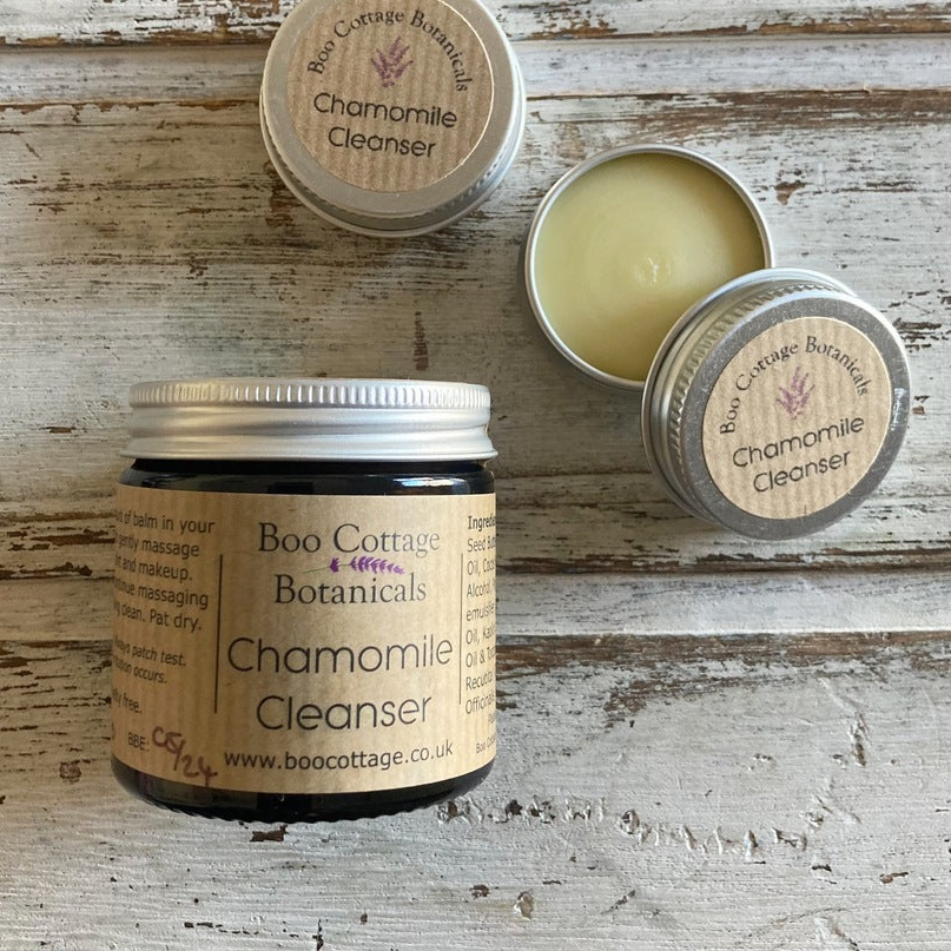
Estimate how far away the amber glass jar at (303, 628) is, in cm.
13.7
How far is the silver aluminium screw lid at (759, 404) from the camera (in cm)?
15.8
